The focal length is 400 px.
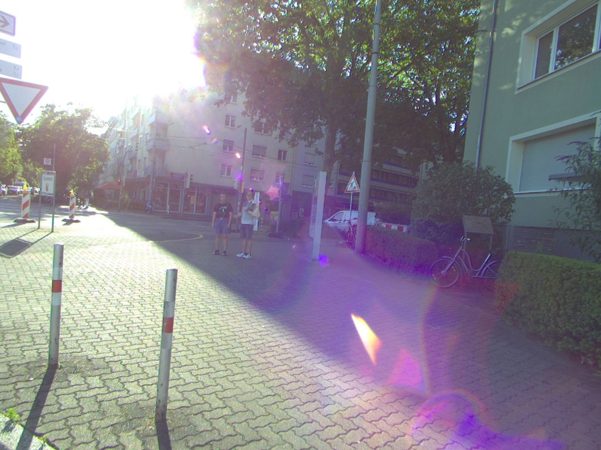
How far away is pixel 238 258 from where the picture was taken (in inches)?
413

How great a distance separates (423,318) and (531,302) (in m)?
1.40

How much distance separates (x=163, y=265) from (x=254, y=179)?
4417 cm

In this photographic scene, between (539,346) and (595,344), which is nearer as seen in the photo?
(595,344)

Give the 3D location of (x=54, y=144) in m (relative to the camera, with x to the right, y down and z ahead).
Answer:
(-27.84, -8.73, 44.55)

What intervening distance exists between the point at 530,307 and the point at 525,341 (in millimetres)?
413

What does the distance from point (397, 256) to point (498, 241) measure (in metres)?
2.23

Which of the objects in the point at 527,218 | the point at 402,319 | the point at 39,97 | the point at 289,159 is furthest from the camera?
the point at 289,159

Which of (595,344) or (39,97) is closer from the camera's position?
(595,344)

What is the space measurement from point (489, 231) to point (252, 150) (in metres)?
40.8

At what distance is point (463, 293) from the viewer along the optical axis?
8393 mm

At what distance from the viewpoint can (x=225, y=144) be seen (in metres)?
45.9

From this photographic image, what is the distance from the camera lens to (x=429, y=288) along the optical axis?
29.1 ft

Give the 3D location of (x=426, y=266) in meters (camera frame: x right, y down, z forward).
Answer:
(2.72, 0.88, 8.97)

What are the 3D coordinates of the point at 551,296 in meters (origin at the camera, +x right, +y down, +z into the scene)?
(2.96, 0.81, 4.92)

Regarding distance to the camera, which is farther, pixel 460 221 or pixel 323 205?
pixel 323 205

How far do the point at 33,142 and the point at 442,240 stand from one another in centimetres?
4244

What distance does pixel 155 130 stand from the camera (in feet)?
129

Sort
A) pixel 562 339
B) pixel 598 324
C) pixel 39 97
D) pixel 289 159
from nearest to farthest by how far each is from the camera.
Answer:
pixel 598 324 < pixel 562 339 < pixel 39 97 < pixel 289 159

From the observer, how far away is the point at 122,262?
8.32 metres

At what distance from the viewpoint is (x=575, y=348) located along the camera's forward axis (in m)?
4.54

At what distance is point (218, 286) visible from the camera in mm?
6861

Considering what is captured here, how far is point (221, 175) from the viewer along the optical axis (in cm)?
4615
